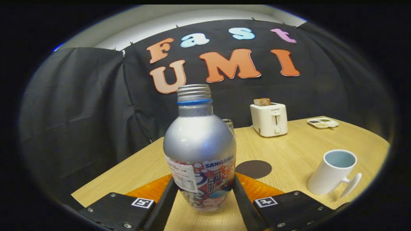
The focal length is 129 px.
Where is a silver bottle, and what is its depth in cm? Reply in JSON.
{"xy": [199, 141], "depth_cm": 8.9}
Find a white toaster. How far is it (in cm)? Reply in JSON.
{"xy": [269, 119], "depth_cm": 48.6}
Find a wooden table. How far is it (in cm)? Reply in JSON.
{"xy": [292, 148], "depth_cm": 35.9}
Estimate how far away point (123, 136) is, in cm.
109.5
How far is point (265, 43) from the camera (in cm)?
61.3
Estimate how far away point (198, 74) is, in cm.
88.9
